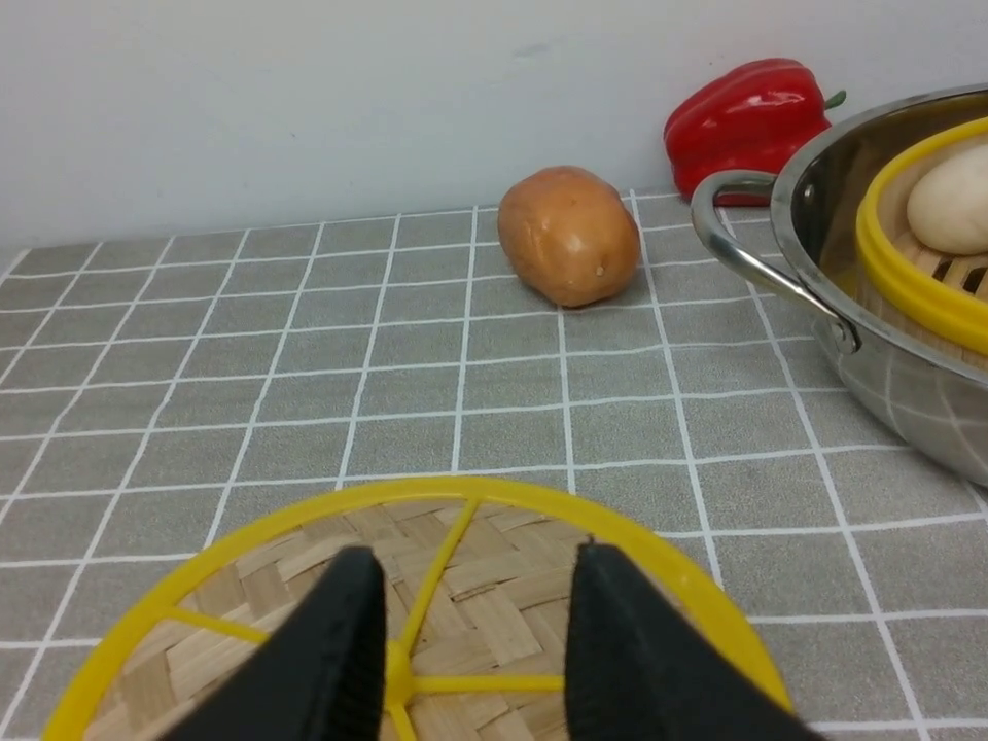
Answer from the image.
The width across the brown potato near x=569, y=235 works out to 6.1 centimeters.
